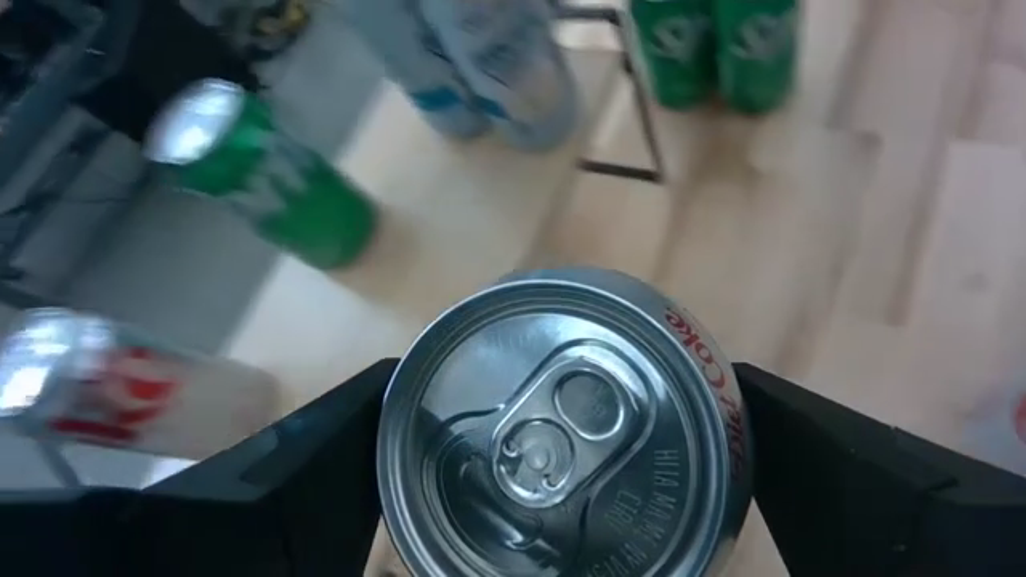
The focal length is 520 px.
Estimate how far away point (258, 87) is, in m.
2.429
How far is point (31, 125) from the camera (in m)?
1.997
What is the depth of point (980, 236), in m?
0.353
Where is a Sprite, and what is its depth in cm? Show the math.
Location: (690, 34)
Opposite edges: (643, 55), (714, 50)
Size in the image = sqrt((714 - 643)^2 + (55 - 50)^2) = 71 px
Actual size ≈ 5.6 cm
Distance = focal length * actual size / size in the image = 520 * 5.6 / 71 = 41.0 cm
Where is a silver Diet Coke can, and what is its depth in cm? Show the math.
Location: (565, 438)
Opposite edges: (382, 423), (746, 423)
Size in the image = 746 - 382 = 364 px
Actual size ≈ 5.9 cm
Distance = focal length * actual size / size in the image = 520 * 5.9 / 364 = 8.4 cm
